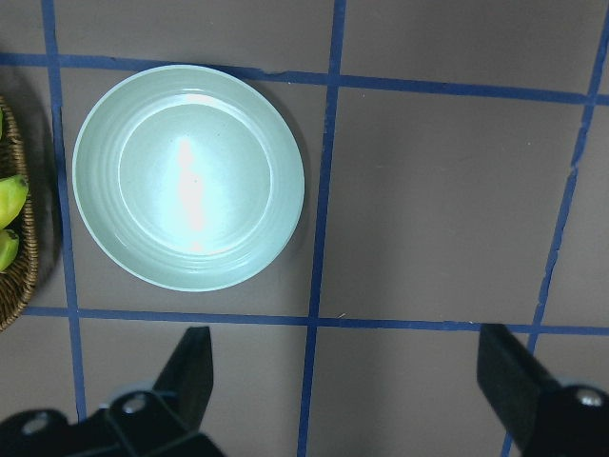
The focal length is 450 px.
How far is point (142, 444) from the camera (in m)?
0.081
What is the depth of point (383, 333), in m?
0.466
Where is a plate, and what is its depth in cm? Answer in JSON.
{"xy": [188, 178], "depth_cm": 40.3}
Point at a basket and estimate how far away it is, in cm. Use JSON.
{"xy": [17, 280], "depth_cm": 40.3}
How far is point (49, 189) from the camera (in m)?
0.405
